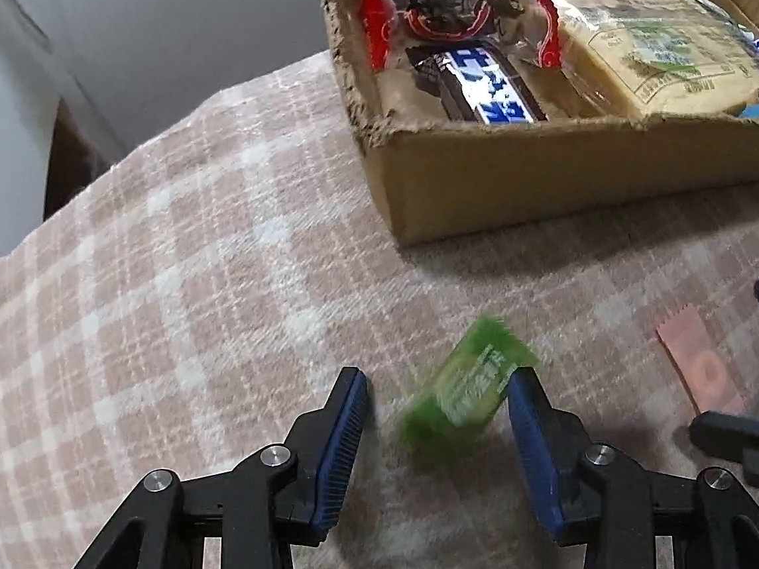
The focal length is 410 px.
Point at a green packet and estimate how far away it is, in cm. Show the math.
Location: (462, 395)
Endpoints: (421, 452), (510, 332)
Size in pixels = sqrt((510 - 421)**2 + (452 - 332)**2) = 149 px
Physical size ~ 4.7 cm
Depth = focal length * physical size / size in pixels = 410 * 4.7 / 149 = 12.9 cm
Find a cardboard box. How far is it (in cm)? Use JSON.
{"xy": [439, 177], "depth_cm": 9.6}
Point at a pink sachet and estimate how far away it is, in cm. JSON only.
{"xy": [686, 339], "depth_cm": 12.8}
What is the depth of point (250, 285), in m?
0.134
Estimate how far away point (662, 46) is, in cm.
12.9
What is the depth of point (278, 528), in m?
0.062
